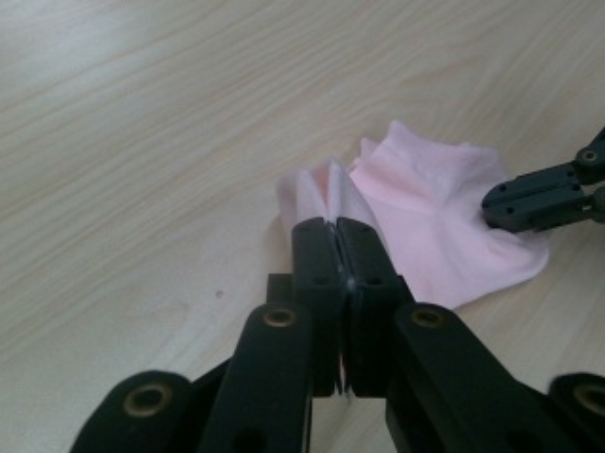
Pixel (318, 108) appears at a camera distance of 22.7 centimeters.
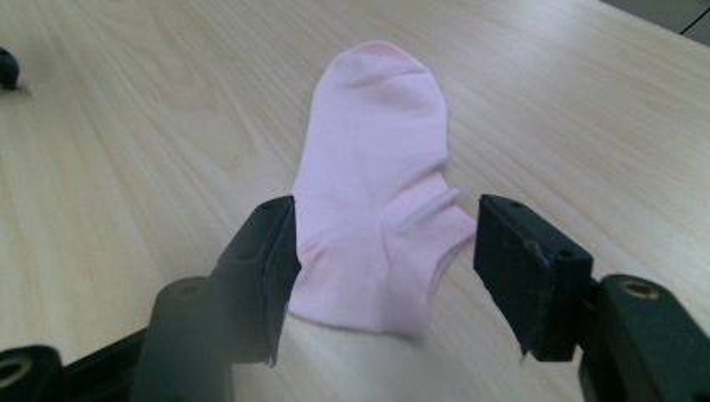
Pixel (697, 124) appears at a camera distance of 23.0 centimeters.
